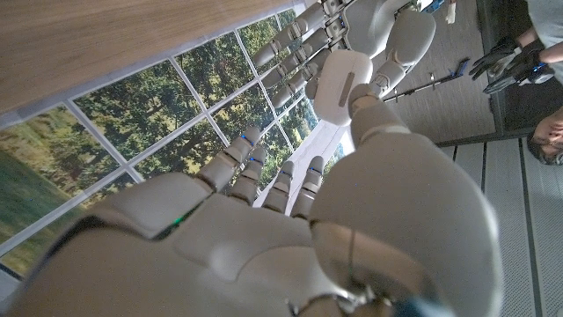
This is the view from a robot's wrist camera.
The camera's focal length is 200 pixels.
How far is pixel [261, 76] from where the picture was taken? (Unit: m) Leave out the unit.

0.605

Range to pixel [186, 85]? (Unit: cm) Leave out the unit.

45.7

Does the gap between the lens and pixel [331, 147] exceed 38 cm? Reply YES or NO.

YES.

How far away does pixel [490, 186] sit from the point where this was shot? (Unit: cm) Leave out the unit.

143.0

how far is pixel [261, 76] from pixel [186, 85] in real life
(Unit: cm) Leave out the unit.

23.1

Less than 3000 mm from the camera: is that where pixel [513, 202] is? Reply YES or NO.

YES.

